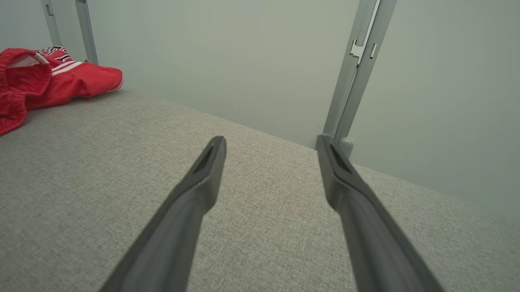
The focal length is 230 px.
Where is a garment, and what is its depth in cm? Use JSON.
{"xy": [20, 82], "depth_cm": 30.3}
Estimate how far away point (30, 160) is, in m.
0.233
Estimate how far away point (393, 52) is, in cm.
49.6
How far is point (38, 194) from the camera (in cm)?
20.0
